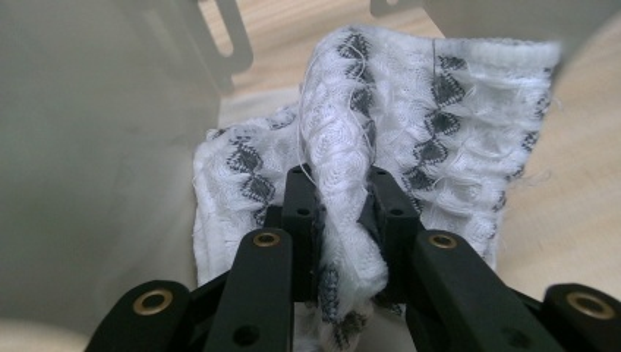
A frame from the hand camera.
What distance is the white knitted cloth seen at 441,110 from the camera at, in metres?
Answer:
0.114 m.
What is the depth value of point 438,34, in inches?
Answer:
6.2 in.
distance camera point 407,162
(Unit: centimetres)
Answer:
11.2 cm.
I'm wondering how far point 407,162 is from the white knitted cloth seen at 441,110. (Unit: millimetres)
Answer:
23 mm.
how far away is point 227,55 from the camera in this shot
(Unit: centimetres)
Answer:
17.5 cm.
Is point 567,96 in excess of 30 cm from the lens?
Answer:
No.
